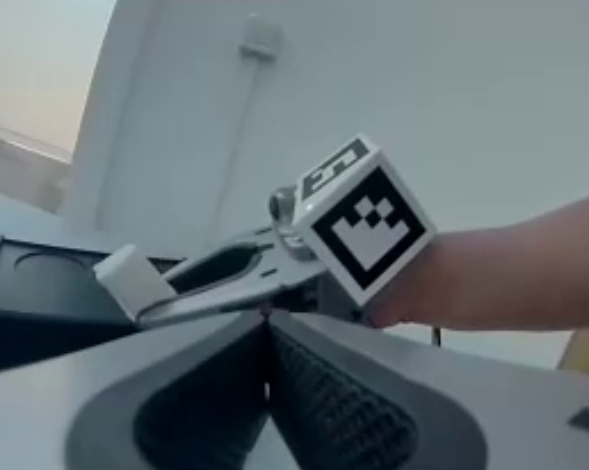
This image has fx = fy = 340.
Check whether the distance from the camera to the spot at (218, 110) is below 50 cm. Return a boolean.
False

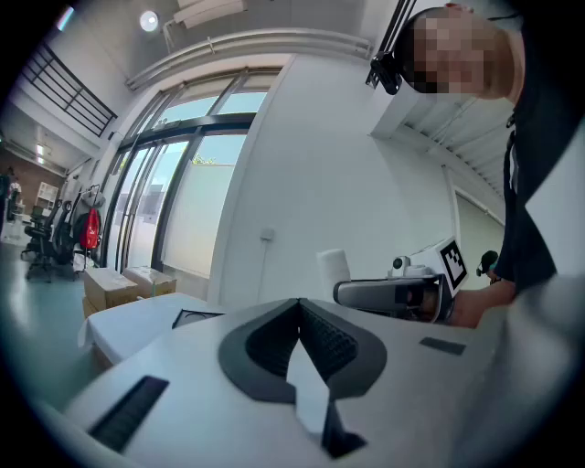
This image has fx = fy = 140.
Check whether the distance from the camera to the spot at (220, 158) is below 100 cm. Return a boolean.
False

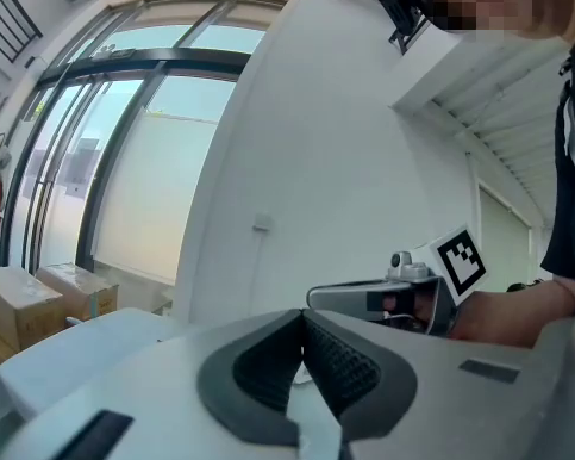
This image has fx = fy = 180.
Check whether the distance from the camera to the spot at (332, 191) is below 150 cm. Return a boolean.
True

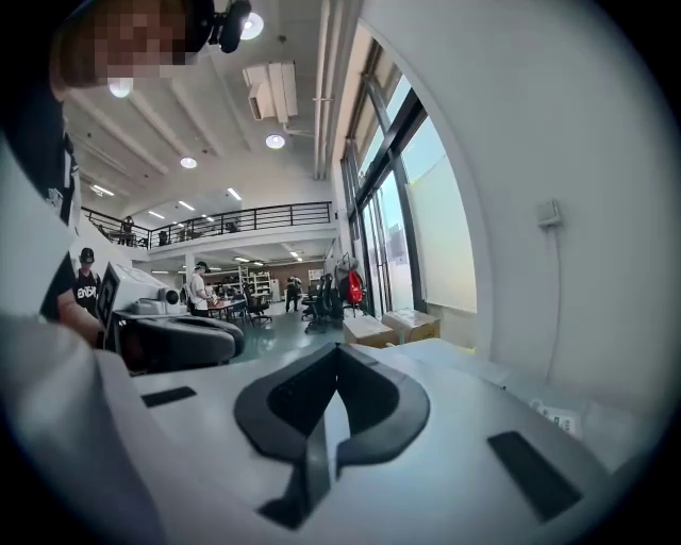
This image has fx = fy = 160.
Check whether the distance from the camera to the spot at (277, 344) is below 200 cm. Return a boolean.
False

